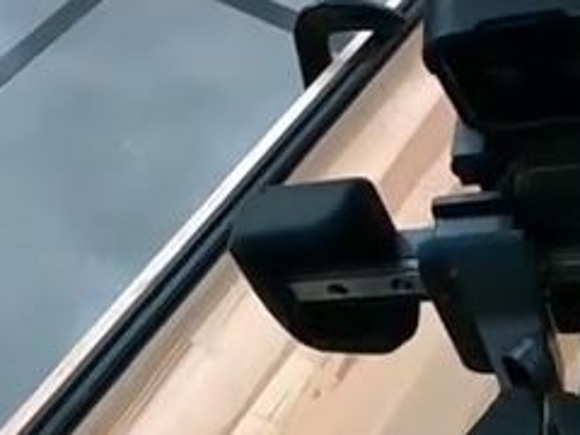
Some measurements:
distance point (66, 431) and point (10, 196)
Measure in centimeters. Close to 142.5 cm.
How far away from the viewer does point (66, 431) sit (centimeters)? 56.6 cm.
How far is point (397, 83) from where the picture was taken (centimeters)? Looks like 71.3 cm.
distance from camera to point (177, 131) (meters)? That's 1.943 m.
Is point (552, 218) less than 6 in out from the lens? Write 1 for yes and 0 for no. 0
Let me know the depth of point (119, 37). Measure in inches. The camera is 85.5 in from point (119, 37).
